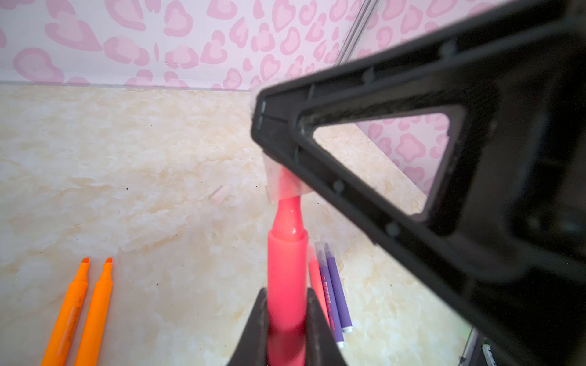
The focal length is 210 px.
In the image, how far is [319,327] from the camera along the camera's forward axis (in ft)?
0.21

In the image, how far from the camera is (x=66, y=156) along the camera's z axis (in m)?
0.30

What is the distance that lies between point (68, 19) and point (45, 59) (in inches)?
3.21

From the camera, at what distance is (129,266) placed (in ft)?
0.81

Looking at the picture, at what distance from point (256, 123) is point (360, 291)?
0.36 meters

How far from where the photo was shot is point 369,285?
350 millimetres

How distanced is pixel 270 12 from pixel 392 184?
1.765 ft

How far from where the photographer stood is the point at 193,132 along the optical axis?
0.42 m

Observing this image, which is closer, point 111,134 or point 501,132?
point 501,132

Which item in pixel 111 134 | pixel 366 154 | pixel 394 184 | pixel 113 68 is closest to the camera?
pixel 111 134

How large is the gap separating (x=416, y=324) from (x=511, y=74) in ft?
1.36

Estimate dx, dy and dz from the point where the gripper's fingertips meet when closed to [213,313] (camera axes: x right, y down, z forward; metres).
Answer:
(-0.086, 0.097, 0.154)

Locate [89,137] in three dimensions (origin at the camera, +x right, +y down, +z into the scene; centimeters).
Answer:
(-31.7, -6.8, 33.3)

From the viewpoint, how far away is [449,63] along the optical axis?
0.04 metres

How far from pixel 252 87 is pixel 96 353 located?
0.63m

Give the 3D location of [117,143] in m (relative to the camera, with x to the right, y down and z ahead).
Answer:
(-0.282, -0.062, 0.345)

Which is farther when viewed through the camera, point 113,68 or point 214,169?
point 113,68

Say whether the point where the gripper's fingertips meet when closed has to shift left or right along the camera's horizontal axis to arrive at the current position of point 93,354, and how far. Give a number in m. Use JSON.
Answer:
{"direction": "left", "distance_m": 0.177}

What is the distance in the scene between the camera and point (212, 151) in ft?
1.34

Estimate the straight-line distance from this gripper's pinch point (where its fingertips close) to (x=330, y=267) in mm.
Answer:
259

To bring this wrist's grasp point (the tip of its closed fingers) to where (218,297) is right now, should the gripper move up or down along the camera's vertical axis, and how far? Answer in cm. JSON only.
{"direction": "down", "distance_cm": 8.6}

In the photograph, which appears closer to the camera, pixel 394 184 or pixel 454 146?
pixel 454 146

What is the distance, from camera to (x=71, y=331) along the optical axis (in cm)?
19.4

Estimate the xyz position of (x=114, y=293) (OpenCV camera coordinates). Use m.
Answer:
(-0.189, 0.115, 0.227)

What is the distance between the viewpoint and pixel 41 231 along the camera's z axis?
23.8cm

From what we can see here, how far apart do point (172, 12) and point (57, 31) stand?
19.4 centimetres

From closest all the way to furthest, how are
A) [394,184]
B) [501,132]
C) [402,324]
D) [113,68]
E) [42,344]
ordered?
[501,132] < [42,344] < [402,324] < [113,68] < [394,184]
